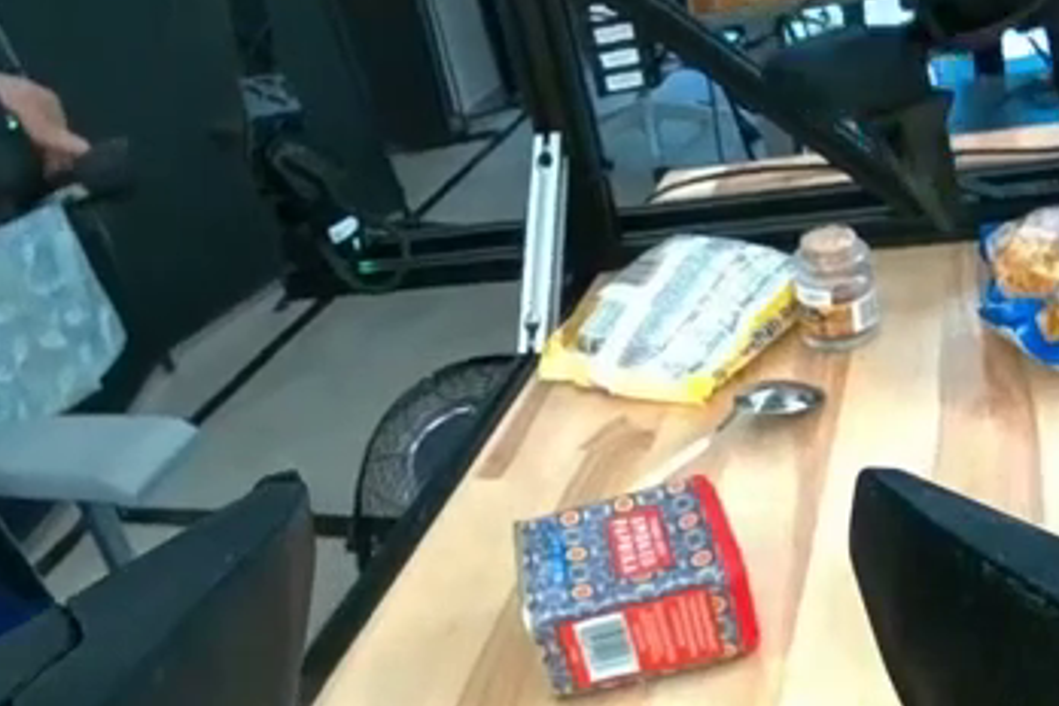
1. Would the small jar @ column 838, row 308 make it through a 9.2 centimetres-wide passage?
yes
2. What gripper opening do I need for the box @ column 628, row 561?
8.0 centimetres
3. Tell me how long the small jar @ column 838, row 308 is, end to end.
6.5 centimetres
4. please estimate depth for the box @ column 628, row 561
36.9 centimetres
